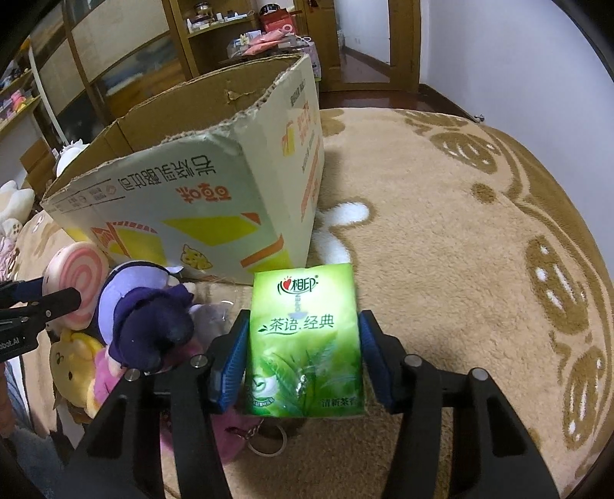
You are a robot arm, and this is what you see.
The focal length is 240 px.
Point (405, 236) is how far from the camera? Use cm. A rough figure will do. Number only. 15
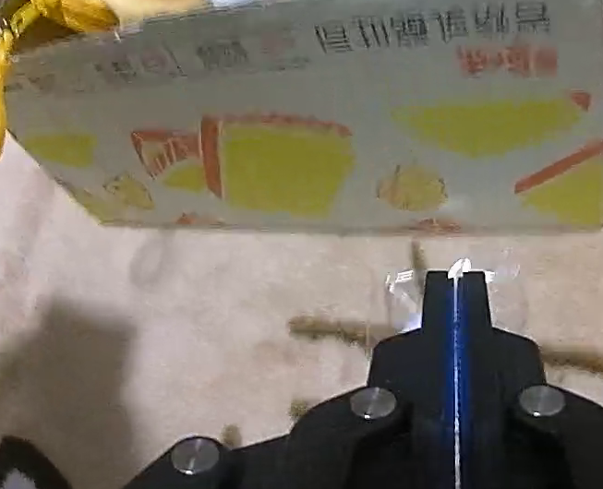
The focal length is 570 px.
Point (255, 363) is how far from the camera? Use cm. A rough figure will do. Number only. 21
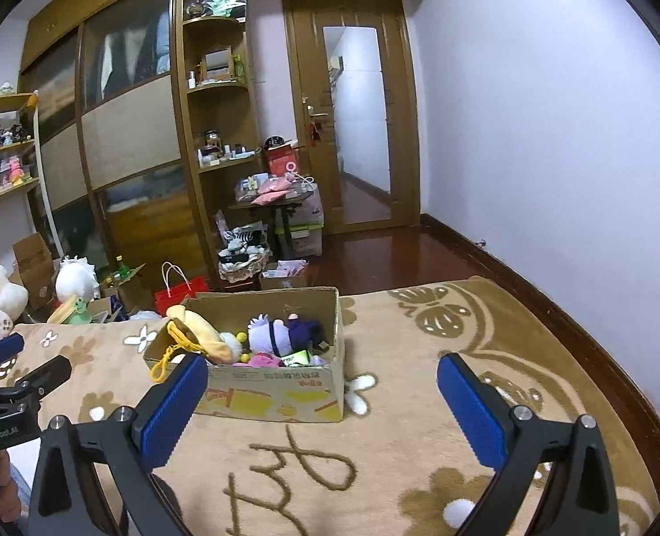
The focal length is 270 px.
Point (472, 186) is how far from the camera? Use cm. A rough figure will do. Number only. 146
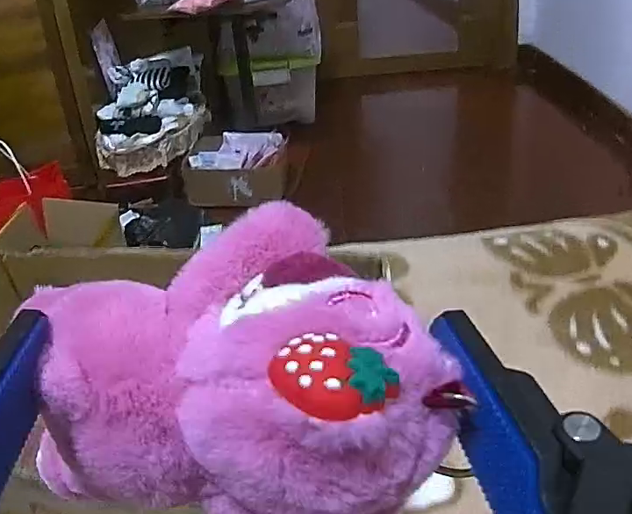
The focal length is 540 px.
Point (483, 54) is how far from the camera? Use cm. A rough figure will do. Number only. 195
